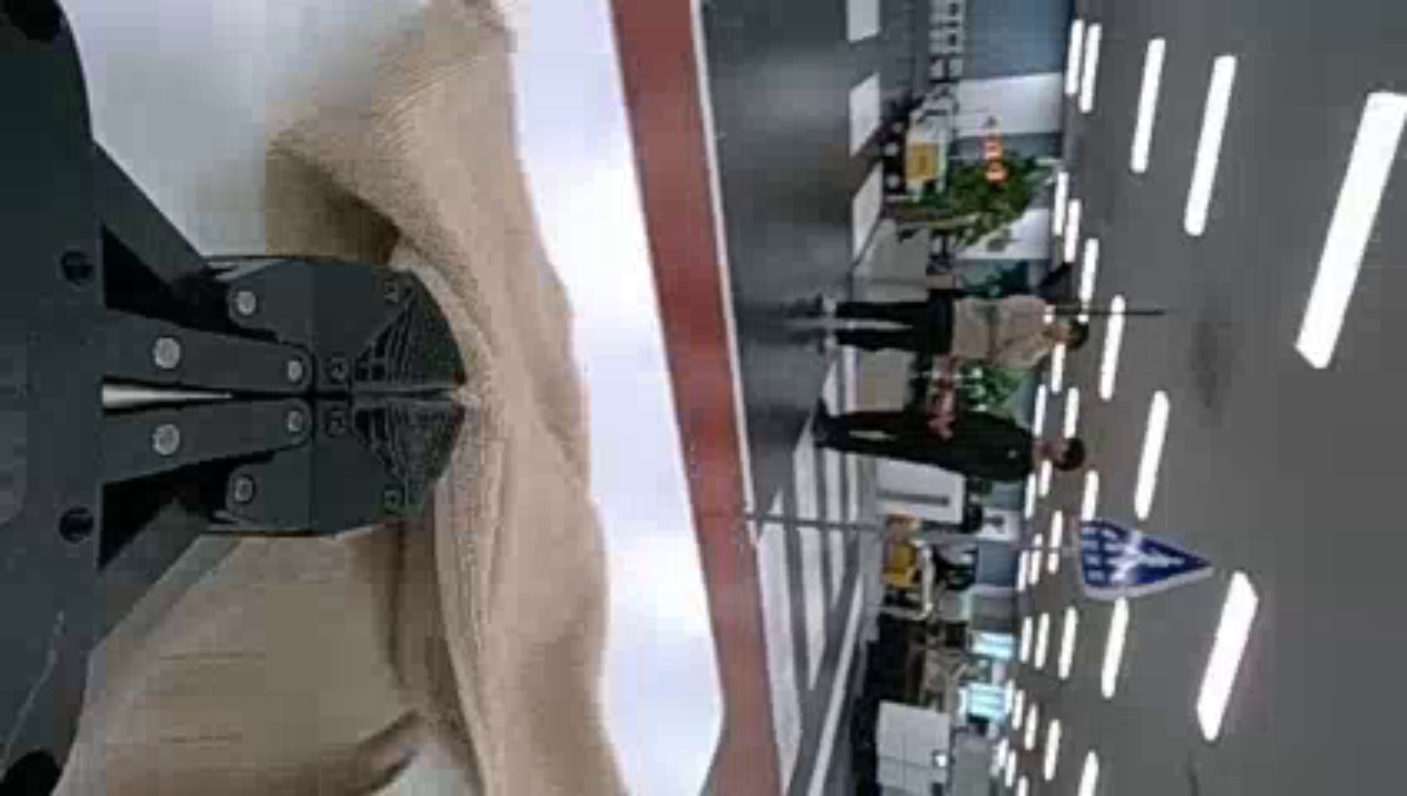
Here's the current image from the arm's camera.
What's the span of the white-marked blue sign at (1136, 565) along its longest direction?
0.470 m
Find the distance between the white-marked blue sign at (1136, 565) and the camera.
2.963 m
